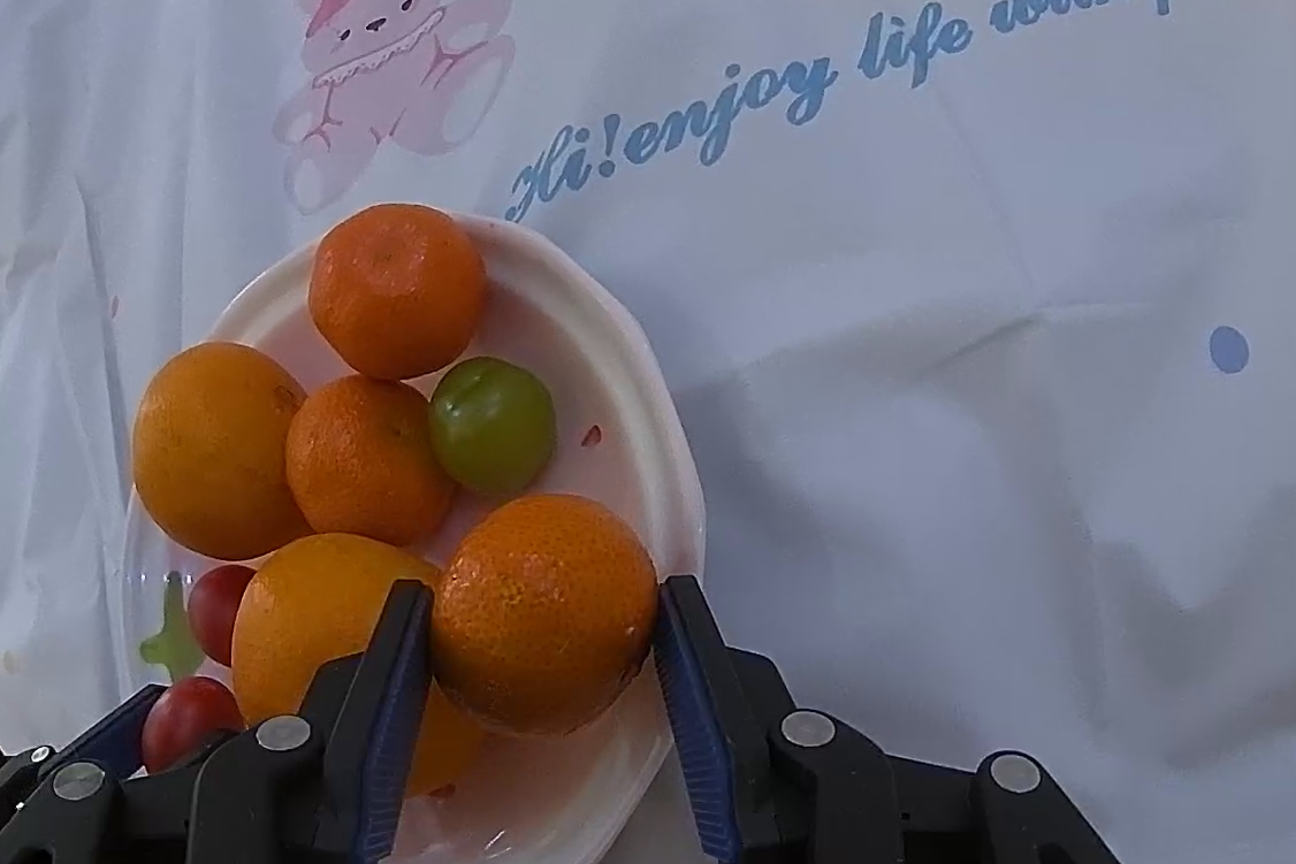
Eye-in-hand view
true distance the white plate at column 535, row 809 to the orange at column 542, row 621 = 7.0 cm
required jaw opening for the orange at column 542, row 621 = 3.4 cm
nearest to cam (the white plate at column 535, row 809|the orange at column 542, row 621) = the orange
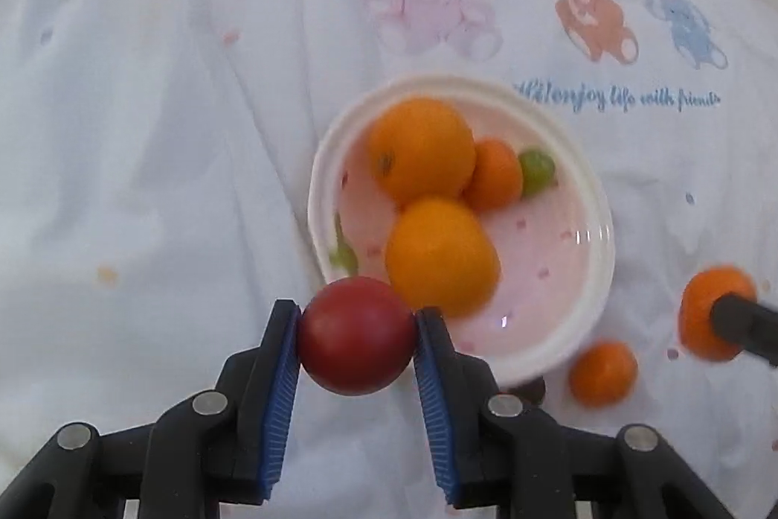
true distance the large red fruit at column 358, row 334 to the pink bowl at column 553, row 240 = 22.5 cm
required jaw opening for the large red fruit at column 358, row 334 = 3.0 cm
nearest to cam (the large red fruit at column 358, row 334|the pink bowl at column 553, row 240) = the large red fruit
